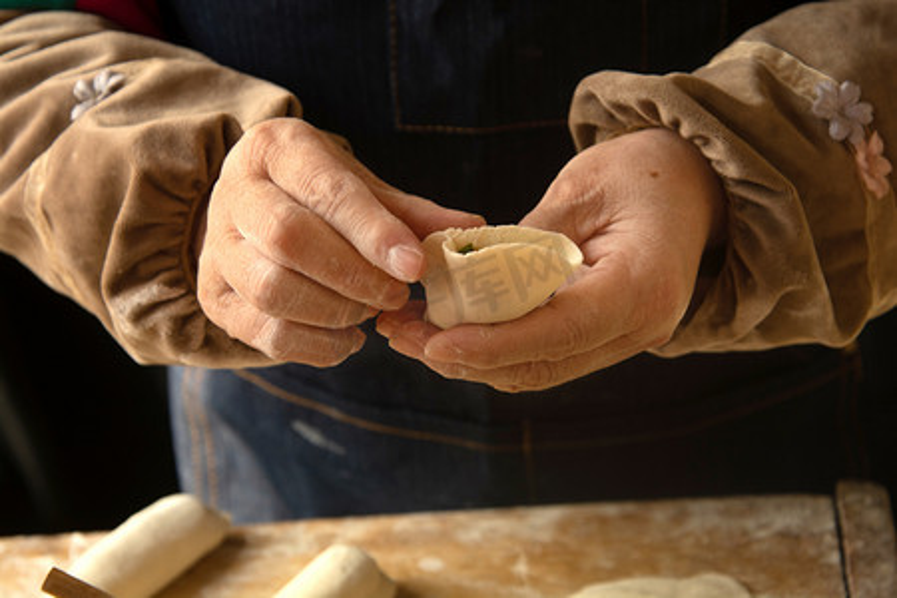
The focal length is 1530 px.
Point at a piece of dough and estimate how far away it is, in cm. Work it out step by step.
Position in the image: (493, 272)
Opposite edges: (425, 286), (581, 254)
Size in pixels = √((581 - 425)² + (286 - 254)²) = 159 px
Actual size ≈ 7.0 cm
Distance = focal length · actual size / size in pixels = 1530 · 7.0 / 159 = 67.4 cm
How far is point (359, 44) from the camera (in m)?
0.834
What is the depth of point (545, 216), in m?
0.708
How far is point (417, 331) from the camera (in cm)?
69.1
